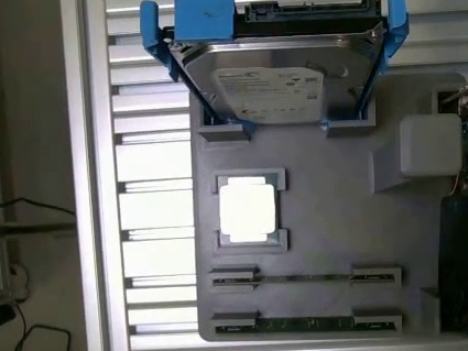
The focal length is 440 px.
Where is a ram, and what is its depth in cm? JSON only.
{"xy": [304, 325], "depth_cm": 34.2}
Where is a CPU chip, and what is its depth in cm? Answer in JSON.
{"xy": [249, 208], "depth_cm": 33.3}
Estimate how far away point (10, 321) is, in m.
1.248
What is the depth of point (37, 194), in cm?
118.4
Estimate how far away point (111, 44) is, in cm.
35.5
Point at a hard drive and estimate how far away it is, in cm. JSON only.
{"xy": [271, 80], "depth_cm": 24.0}
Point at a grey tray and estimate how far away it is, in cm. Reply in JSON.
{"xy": [343, 236], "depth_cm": 34.4}
